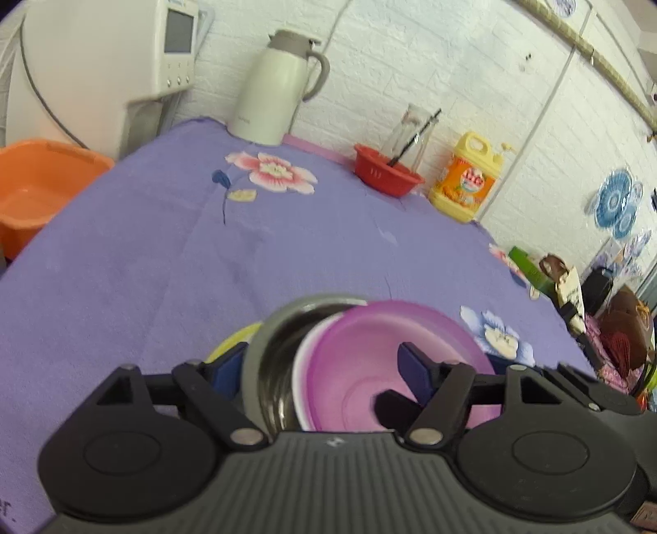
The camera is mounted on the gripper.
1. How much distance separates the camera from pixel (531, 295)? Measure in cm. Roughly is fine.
58
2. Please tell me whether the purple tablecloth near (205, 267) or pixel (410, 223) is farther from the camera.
pixel (410, 223)
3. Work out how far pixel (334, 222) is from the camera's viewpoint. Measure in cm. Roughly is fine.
42
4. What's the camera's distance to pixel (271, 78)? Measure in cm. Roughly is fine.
51
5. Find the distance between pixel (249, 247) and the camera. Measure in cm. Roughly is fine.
29
